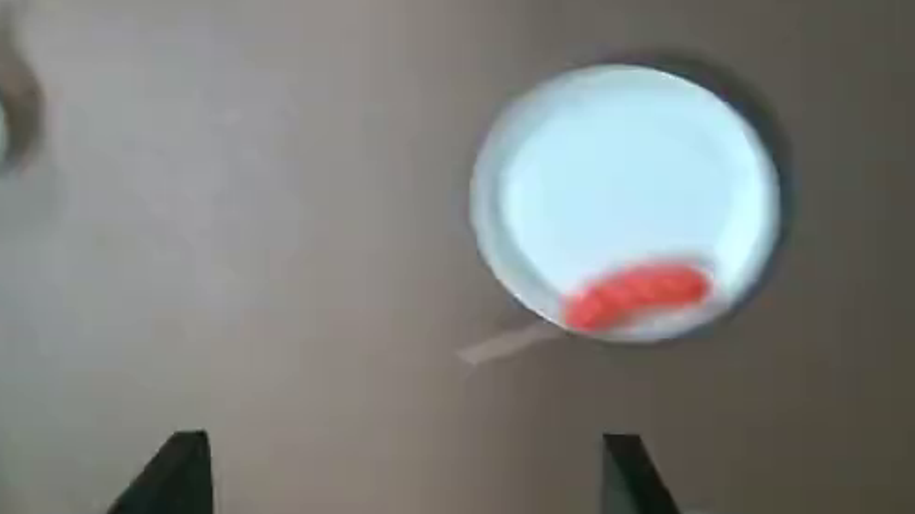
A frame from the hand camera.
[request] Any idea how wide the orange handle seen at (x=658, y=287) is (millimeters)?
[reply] 30 millimeters
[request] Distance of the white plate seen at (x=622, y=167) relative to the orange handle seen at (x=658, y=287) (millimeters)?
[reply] 82 millimeters
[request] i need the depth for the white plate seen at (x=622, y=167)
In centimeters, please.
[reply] 46.2 centimeters
